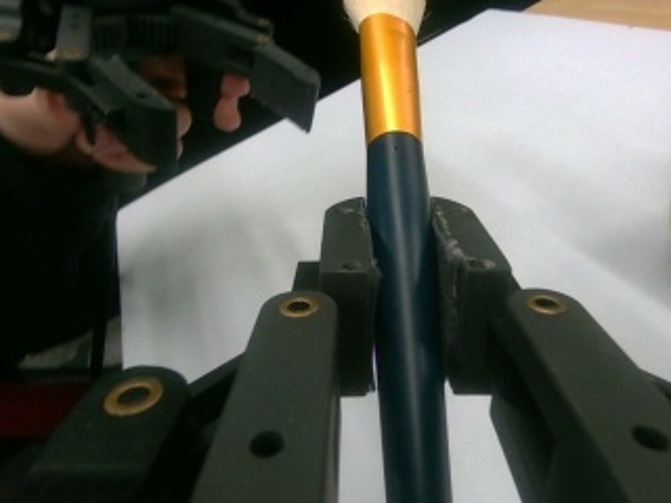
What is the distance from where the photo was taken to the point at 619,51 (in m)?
0.367

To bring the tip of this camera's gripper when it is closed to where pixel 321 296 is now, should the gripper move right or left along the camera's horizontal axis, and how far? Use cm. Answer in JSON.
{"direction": "left", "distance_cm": 1.8}

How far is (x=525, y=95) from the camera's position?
0.372m

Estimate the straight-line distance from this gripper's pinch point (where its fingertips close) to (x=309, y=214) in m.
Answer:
0.255

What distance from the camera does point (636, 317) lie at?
0.648 ft

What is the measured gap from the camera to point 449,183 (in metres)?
0.324

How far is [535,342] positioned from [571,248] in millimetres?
204

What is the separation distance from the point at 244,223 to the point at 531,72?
0.286 metres

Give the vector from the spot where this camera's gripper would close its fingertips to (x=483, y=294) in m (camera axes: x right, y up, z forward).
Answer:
(0.010, -0.001, -0.035)

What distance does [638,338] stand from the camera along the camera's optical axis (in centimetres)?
19.0

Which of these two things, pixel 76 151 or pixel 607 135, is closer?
pixel 76 151

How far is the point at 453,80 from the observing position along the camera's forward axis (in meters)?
0.439

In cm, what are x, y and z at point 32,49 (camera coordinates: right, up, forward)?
(-10.9, 7.3, 17.0)

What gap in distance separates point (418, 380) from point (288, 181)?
346 mm

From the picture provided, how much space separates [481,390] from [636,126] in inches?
11.52

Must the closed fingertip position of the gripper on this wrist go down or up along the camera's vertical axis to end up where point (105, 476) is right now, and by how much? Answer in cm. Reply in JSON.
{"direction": "down", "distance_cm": 1.7}

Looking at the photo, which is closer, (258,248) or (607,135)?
(607,135)

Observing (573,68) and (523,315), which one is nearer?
(523,315)

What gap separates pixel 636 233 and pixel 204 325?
26.7cm

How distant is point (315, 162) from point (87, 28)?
257mm

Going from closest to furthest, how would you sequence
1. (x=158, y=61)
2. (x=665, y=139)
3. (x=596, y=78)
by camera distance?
(x=158, y=61)
(x=665, y=139)
(x=596, y=78)

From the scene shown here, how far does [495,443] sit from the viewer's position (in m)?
0.183

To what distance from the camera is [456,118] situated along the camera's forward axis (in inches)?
15.20

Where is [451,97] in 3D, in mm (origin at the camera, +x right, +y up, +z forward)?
(108, 142, 415)

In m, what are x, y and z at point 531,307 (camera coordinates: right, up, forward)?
(0.031, -0.009, 0.070)

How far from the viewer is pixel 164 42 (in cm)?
21.1

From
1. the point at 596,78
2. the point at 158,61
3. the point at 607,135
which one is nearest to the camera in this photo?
the point at 158,61
